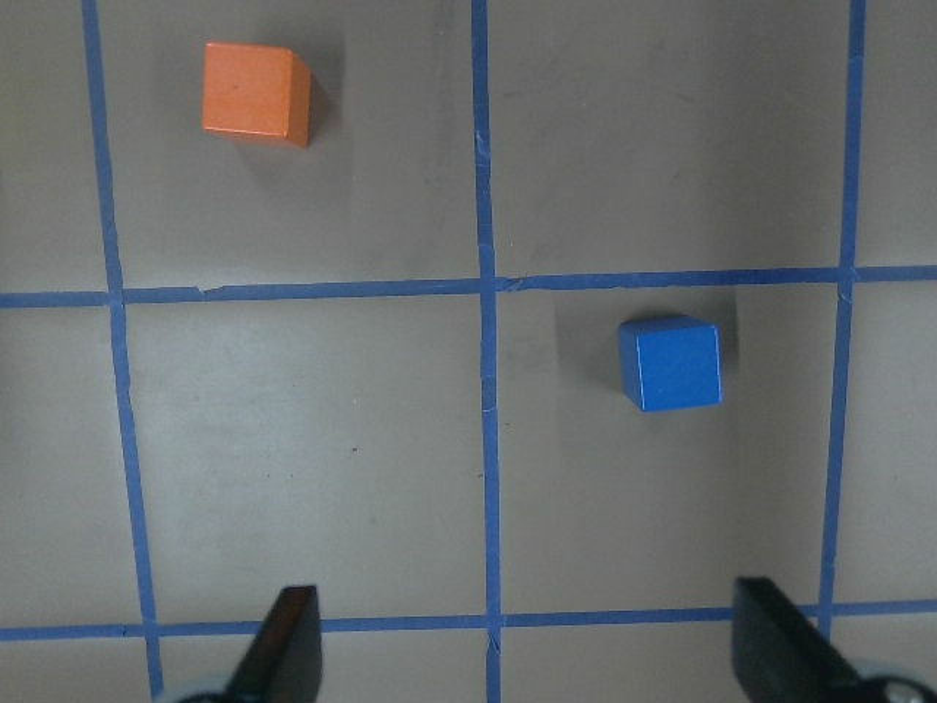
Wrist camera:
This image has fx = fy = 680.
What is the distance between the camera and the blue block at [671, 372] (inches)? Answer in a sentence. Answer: Seen from the camera, the blue block at [671, 372] lies at a depth of 15.9 inches.
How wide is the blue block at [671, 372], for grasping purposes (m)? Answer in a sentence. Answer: Width-wise, the blue block at [671, 372] comes in at 0.060 metres.
